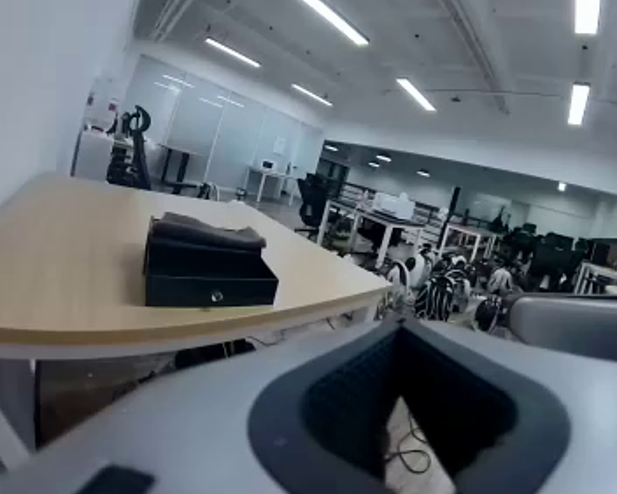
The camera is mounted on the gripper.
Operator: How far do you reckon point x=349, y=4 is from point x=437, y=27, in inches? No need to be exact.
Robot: 53 inches
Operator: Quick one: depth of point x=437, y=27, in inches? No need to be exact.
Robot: 102 inches
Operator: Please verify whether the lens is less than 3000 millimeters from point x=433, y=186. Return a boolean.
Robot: False
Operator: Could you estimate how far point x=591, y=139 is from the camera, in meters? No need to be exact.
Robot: 2.64 meters
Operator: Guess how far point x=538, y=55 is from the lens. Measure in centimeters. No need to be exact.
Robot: 207 centimeters
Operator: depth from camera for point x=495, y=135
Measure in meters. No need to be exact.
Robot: 3.92 meters
